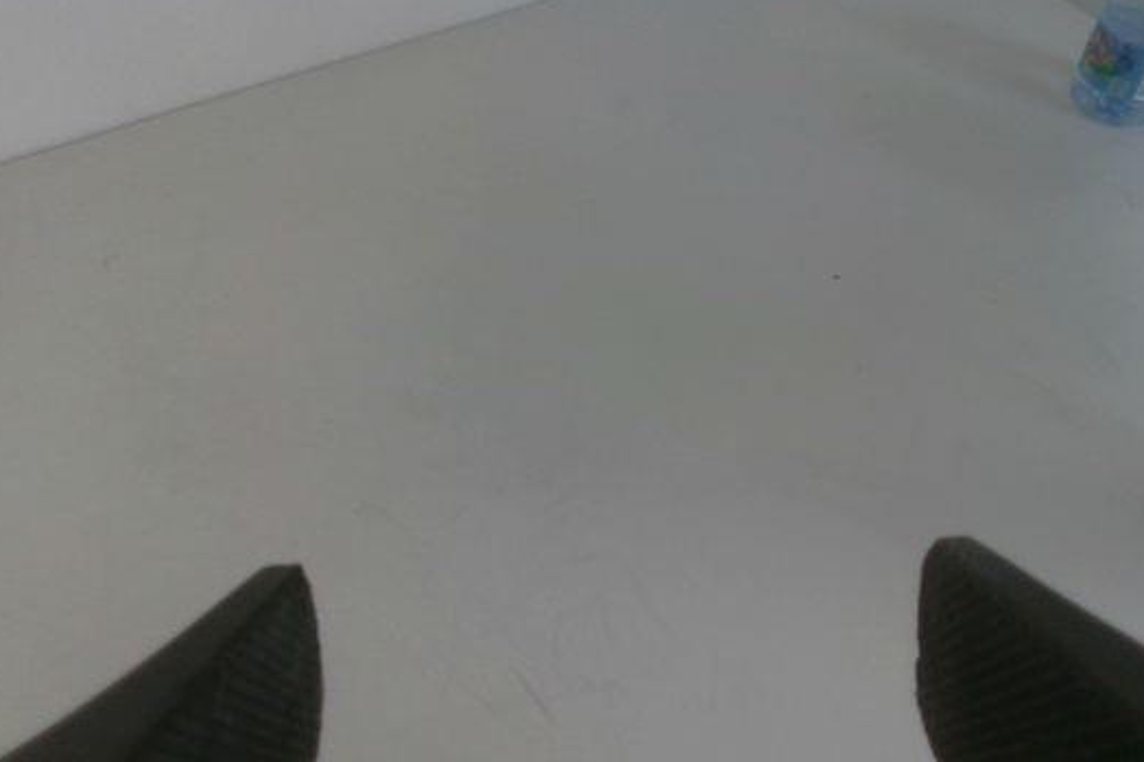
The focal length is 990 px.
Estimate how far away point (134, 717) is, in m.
0.082
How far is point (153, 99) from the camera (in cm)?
63.5
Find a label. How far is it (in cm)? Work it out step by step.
Pixel: (1131, 73)
Edge pixels: (1127, 99), (1139, 46)
Size in pixels = sqrt((1139 - 1127)^2 + (99 - 46)^2) = 54 px
True size: about 3.5 cm
Distance = focal length * true size / size in pixels = 990 * 3.5 / 54 = 64.2 cm
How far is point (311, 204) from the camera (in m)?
0.593
